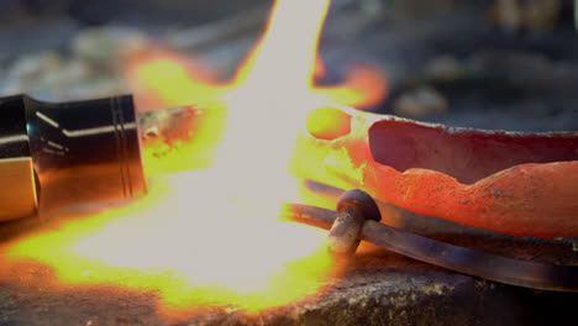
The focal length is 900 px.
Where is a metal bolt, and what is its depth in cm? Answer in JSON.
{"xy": [351, 221], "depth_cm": 35.7}
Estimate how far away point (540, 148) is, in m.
0.393
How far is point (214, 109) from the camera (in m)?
0.438
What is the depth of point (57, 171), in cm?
40.7
